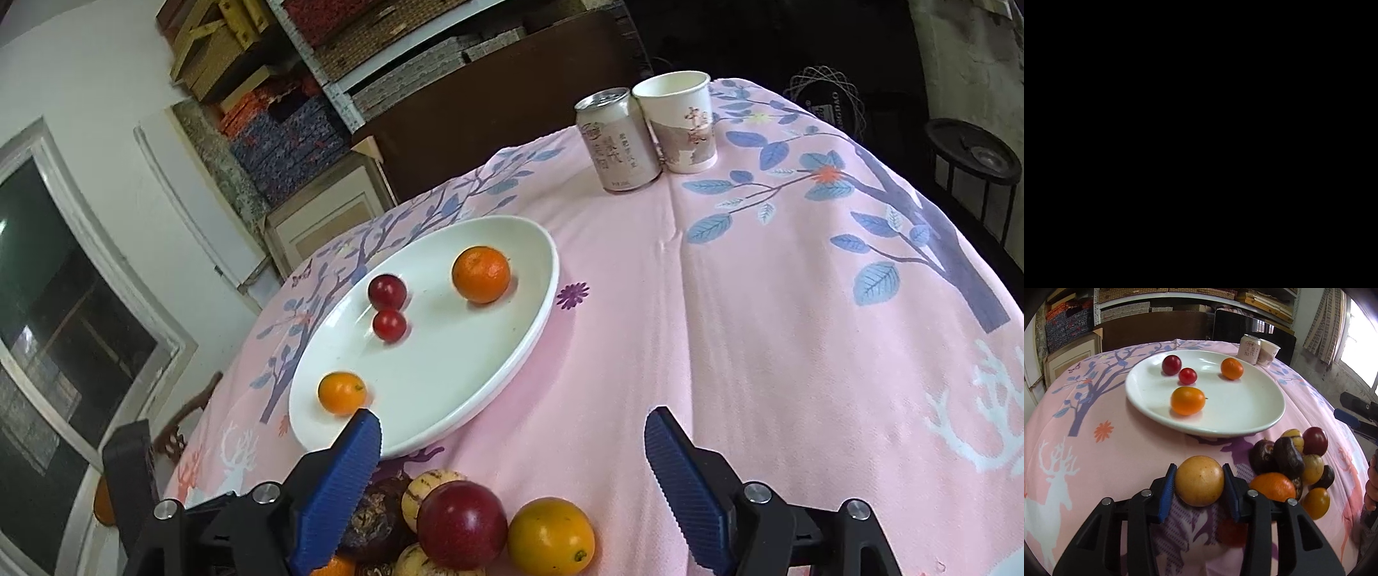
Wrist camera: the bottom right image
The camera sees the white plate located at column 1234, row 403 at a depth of 20.2cm.
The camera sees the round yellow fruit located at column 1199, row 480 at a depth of 9.6cm.
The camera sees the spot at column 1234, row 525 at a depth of 8.2cm.
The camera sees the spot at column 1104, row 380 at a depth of 22.1cm.
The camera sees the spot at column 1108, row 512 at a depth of 5.6cm.
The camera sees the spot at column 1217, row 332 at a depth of 82.7cm.
